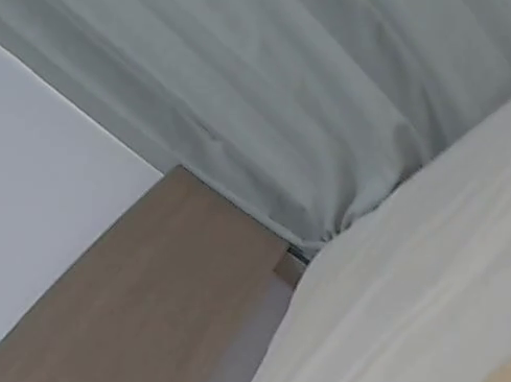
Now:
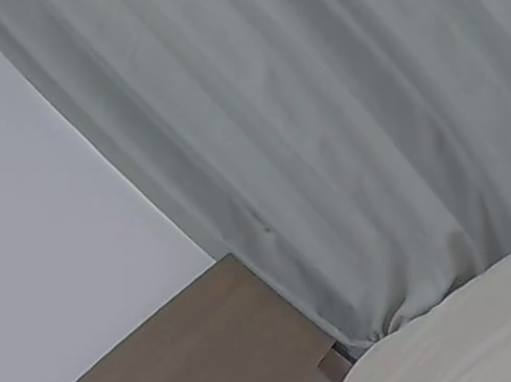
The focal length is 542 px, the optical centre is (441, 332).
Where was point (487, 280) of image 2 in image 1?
[433, 168]
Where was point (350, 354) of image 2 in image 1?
[304, 255]
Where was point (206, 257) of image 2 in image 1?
[154, 170]
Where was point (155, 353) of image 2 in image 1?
[113, 266]
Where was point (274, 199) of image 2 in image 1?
[219, 106]
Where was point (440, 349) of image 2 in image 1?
[391, 234]
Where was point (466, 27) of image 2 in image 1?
out of view
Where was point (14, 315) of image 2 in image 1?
out of view
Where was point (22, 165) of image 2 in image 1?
out of view
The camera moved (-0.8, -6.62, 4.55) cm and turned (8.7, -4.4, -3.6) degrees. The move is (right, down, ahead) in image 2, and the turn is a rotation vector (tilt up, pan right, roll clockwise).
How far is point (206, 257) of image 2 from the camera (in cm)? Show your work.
Match in image 1: (154, 170)
Lens distortion: too large to triangulate
Depth by eye: about 144.5 cm
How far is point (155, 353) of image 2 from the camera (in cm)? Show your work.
Match in image 1: (113, 266)
Lens distortion: too large to triangulate
Depth by eye: about 116.1 cm
